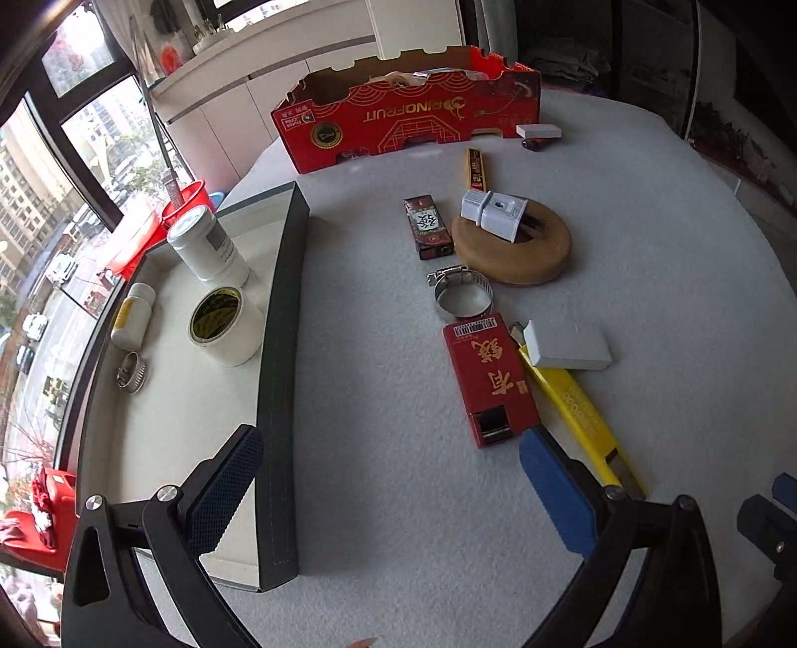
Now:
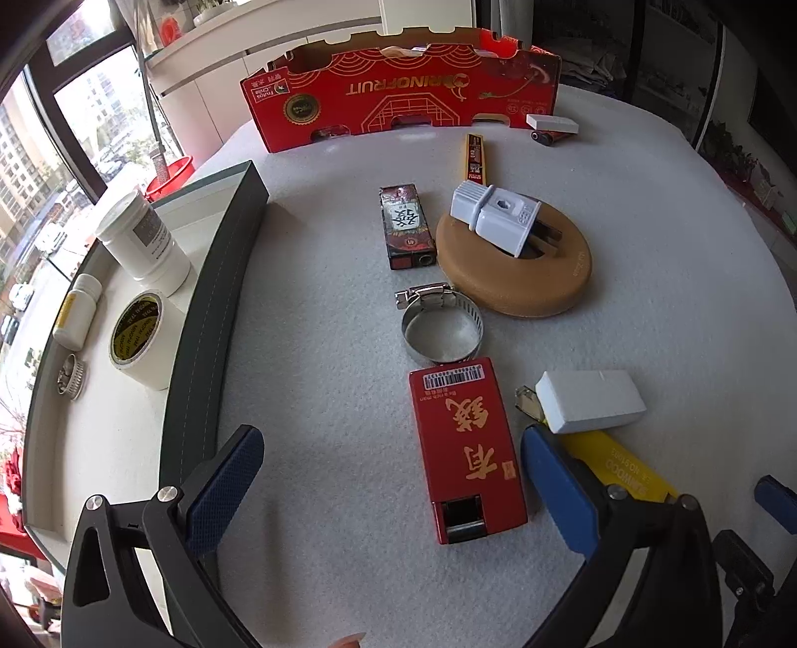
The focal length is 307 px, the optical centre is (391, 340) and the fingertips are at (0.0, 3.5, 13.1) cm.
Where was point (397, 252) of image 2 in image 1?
[424, 246]
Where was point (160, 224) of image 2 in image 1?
[224, 232]
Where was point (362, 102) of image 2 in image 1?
[378, 127]
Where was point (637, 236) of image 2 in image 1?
[614, 218]
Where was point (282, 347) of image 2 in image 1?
[341, 322]
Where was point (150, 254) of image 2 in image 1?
[219, 258]
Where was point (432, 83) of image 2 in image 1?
[434, 107]
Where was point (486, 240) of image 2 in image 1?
[489, 231]
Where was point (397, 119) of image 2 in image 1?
[407, 140]
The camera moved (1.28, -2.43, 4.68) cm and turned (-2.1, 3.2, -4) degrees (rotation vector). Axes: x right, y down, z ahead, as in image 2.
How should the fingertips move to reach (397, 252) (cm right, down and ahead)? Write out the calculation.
Match in image 1: (424, 246)
Lens distortion: too large to triangulate
Estimated depth ≈ 14.6 cm
Right of the camera = (x − centre x) × depth / focal length = (397 − 391) × 14.6 / 307 = 0.3 cm
Down from the camera = (y − centre y) × depth / focal length = (252 − 340) × 14.6 / 307 = -4.2 cm
From the fingertips = (right, down, depth) − fingertips = (0.3, -4.2, 14.6) − (0.0, 3.5, 13.1) = (0.3, -7.7, 1.5) cm
Would the fingertips close on that exact spot? no
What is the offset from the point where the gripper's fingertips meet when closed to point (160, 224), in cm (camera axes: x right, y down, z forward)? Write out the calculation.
Match in image 1: (224, 232)
Lens distortion: too large to triangulate
Estimated depth ≈ 13.8 cm
Right of the camera ≈ -14.2 cm
Down from the camera ≈ -7.1 cm
From the fingertips = (right, down, depth) − fingertips = (-14.2, -7.1, 13.8) − (0.0, 3.5, 13.1) = (-14.2, -10.6, 0.7) cm
Would the fingertips close on that exact spot? no
